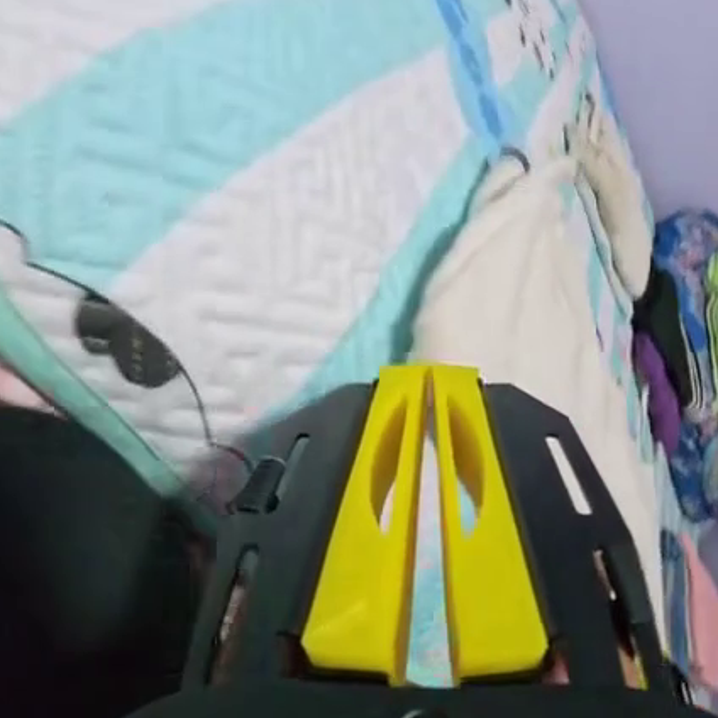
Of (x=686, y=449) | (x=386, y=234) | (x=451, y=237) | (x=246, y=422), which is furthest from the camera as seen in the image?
(x=686, y=449)

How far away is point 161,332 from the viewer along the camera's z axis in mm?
212

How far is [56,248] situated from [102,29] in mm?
100

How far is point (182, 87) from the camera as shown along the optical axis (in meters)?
0.203

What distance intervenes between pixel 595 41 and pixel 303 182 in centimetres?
195.0

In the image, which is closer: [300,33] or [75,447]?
[75,447]

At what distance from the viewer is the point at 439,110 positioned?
1.386 feet

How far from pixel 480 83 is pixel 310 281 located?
0.441m

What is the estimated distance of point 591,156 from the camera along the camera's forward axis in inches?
32.62

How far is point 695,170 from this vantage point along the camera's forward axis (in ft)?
5.410

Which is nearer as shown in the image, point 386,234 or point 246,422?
point 246,422

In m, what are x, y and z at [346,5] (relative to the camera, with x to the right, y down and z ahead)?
(-0.020, -0.263, 0.303)

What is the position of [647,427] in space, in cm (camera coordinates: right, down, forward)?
(73.5, 17.7, 106.4)

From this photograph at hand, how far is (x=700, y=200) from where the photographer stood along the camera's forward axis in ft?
5.670

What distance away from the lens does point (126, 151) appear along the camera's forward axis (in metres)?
0.190

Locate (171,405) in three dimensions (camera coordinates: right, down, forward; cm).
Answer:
(-9.1, 2.2, 22.3)

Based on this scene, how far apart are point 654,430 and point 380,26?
117.7 cm

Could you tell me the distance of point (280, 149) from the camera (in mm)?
244

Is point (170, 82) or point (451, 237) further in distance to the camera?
point (451, 237)

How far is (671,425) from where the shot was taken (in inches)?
42.40

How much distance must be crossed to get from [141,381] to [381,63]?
0.297 m

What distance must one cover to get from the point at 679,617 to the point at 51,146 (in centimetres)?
142.5

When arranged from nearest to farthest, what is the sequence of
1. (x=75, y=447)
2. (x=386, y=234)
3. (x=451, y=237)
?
(x=75, y=447) → (x=386, y=234) → (x=451, y=237)
